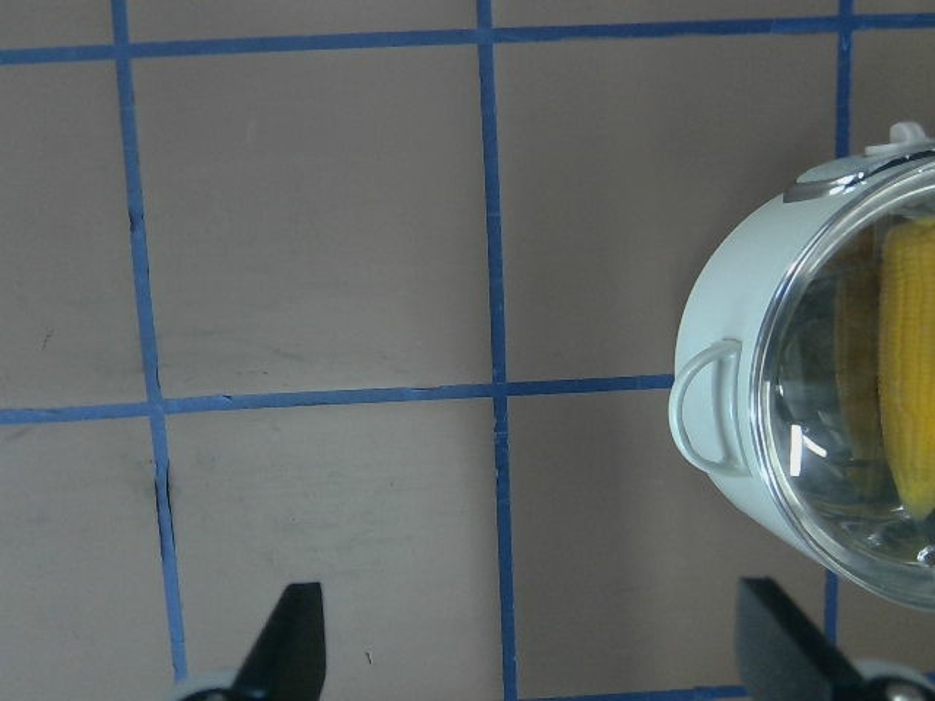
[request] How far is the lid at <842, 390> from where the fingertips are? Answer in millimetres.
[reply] 348 millimetres
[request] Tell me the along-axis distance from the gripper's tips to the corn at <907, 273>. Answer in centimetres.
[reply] 23.5 centimetres
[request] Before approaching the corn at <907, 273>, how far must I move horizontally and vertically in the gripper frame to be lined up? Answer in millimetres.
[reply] right 238 millimetres / up 79 millimetres
